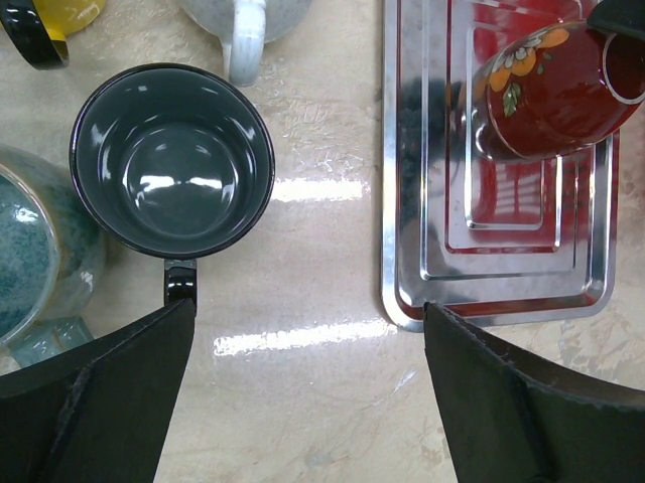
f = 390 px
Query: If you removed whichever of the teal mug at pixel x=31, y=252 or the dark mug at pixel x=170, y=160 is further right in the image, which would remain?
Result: the teal mug
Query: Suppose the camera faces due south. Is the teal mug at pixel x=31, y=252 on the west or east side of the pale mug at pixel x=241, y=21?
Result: east
